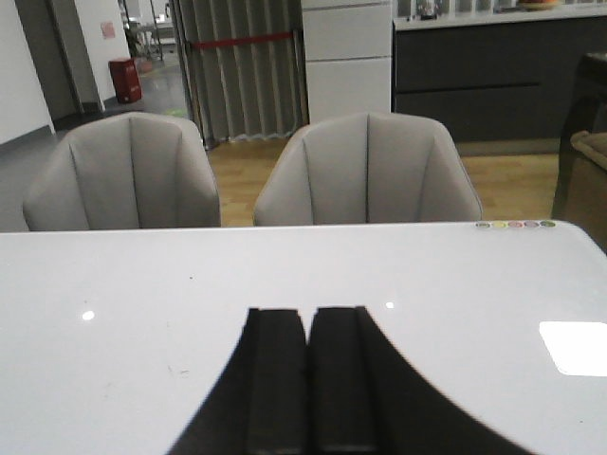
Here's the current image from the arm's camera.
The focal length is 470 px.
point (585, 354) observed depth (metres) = 0.569
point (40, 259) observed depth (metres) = 0.875
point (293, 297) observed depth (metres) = 0.713
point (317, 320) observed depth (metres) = 0.108
